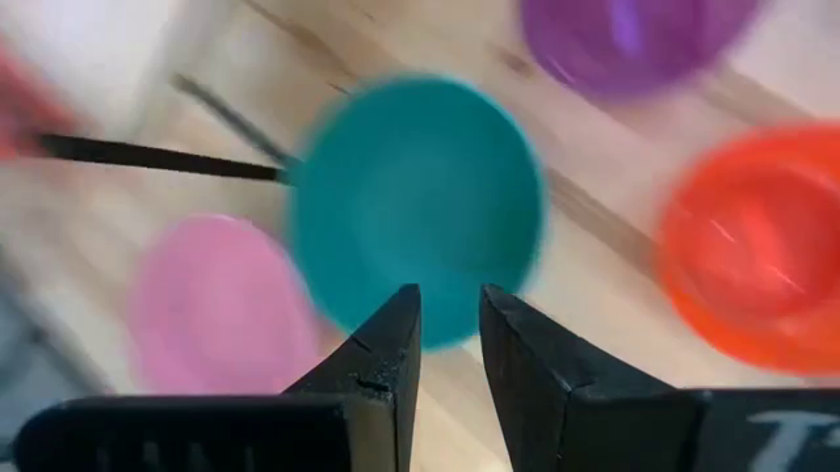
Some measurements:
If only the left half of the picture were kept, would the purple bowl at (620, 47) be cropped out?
Yes.

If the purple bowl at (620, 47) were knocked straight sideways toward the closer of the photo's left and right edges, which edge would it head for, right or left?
Right.

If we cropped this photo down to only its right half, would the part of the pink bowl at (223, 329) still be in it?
No.

